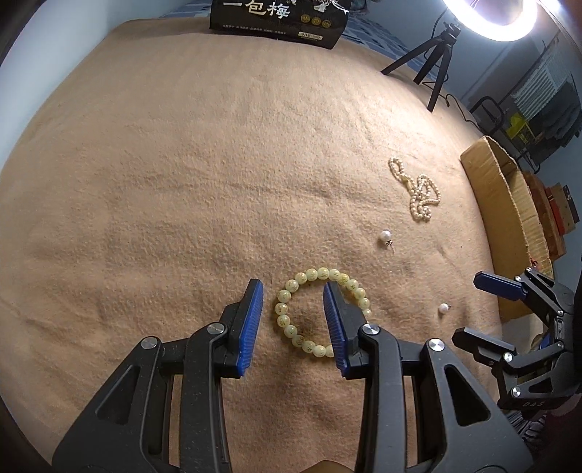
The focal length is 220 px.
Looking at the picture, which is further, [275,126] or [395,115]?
[395,115]

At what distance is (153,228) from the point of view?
12.1 cm

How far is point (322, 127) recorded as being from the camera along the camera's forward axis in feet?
0.645

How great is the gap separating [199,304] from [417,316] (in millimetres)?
155

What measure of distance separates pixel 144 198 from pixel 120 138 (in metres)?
0.072

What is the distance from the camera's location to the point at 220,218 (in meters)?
0.136

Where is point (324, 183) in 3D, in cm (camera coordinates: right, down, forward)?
(2.5, -3.6, 16.8)

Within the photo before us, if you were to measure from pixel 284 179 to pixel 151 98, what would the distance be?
16.2 cm

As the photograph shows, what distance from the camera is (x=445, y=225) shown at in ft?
0.635

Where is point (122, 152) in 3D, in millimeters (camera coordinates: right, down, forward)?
(-133, -61, 132)

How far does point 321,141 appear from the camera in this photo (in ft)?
0.614

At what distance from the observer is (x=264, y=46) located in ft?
0.837

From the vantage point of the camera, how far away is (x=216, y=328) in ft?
0.254

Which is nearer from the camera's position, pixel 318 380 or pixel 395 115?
pixel 318 380

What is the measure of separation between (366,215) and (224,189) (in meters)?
0.106

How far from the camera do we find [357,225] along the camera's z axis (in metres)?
0.161
